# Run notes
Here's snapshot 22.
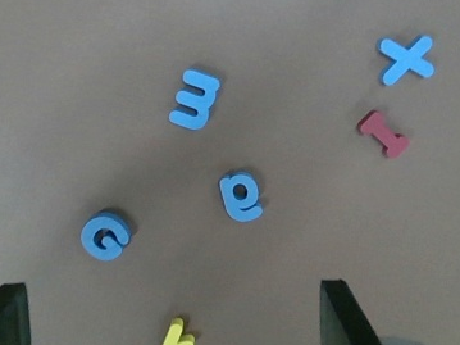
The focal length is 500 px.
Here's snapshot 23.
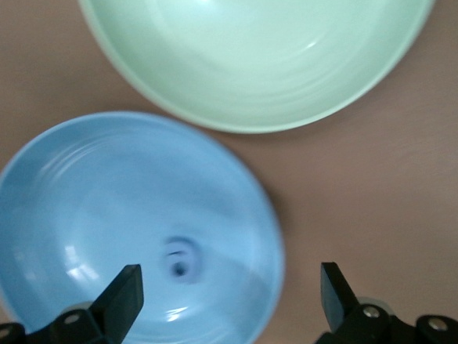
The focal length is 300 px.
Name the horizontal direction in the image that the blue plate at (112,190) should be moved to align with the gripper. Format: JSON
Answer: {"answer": "right"}
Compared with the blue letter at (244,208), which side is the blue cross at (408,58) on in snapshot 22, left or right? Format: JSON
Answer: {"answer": "right"}
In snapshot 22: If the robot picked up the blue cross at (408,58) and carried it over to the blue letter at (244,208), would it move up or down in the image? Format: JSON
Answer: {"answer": "down"}
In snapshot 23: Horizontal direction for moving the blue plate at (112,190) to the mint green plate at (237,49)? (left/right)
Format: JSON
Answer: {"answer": "right"}
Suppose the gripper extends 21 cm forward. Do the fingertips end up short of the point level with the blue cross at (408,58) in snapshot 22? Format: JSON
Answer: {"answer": false}
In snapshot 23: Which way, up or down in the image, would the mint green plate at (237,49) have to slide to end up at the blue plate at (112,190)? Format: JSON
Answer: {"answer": "down"}
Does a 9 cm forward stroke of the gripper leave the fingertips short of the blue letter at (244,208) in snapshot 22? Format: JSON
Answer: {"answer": true}
